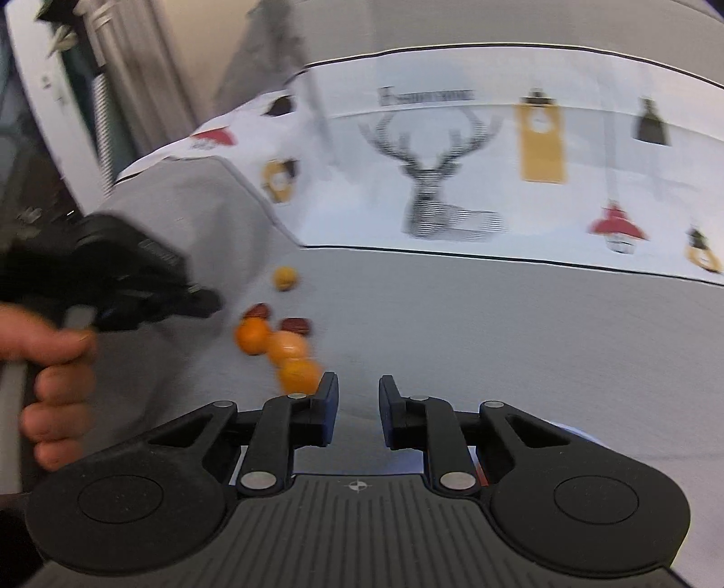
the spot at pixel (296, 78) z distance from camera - 467 millimeters
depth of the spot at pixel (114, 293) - 182 millimeters
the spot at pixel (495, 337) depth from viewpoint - 281 millimeters
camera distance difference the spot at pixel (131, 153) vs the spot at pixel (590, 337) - 381 millimeters
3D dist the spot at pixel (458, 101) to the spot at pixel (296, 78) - 268 millimeters
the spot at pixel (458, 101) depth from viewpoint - 392 millimeters
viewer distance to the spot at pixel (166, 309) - 246 millimeters
